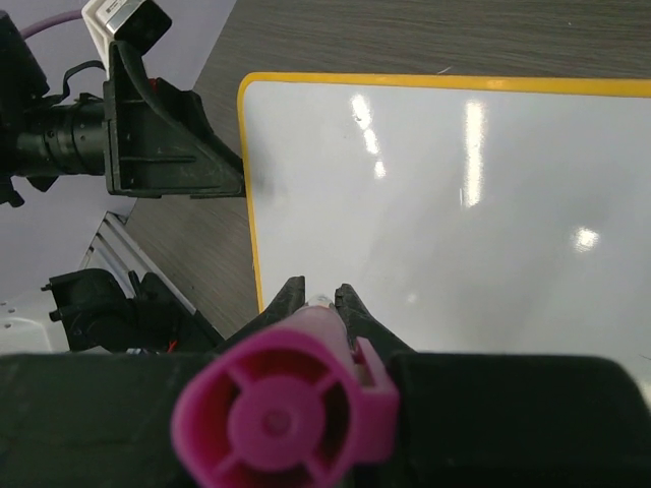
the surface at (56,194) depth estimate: 65.7 centimeters.
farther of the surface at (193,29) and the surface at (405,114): The surface at (193,29).
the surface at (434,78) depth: 18.8 centimeters.
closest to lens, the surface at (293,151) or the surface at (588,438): The surface at (588,438).
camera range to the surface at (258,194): 30.9 centimeters.
